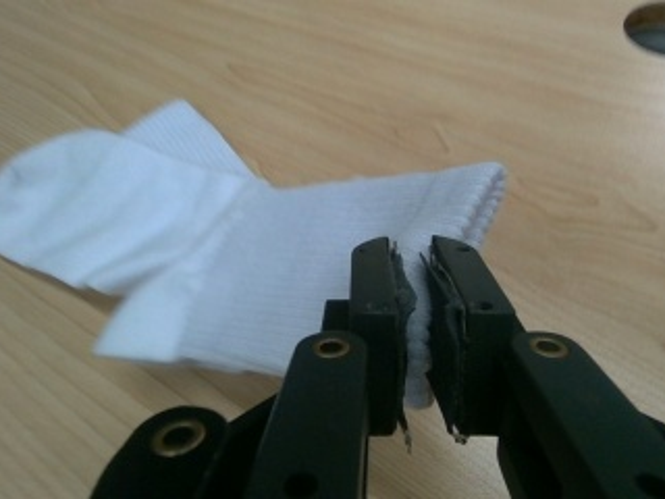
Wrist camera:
**Question:** depth from camera for pixel 549,196
Tell me briefly.
**Answer:** Looking through the camera, pixel 549,196 is about 19.8 cm away.

**Question:** Depth estimate for pixel 44,358, please. Tell me briefly.
**Answer:** The camera sees pixel 44,358 at a depth of 21.3 cm.

**Question:** Depth of pixel 223,138 from the viewer? Tell me briefly.
**Answer:** The picture puts pixel 223,138 at a depth of 25.8 cm.

**Question:** What is the depth value of pixel 231,86? Tell me briefly.
**Answer:** Pixel 231,86 appears at a camera distance of 27.9 cm.

**Question:** What is the depth value of pixel 497,152? Tell me briefly.
**Answer:** The camera's distance to pixel 497,152 comes out to 21.6 cm.

**Question:** Straight-line distance, pixel 549,196 to pixel 44,358? Tell me briefly.
**Answer:** From pixel 549,196 to pixel 44,358 it is 23.9 cm.

**Question:** In three-dimensional space, how far apart are pixel 223,138 and pixel 497,152? Tell me briefly.
**Answer:** The distance separating pixel 223,138 and pixel 497,152 is roughly 14.9 cm.

**Question:** what is distance of pixel 510,123 to the camera
Use a full sentence.
**Answer:** Seen from the camera, pixel 510,123 lies at a depth of 22.3 cm.

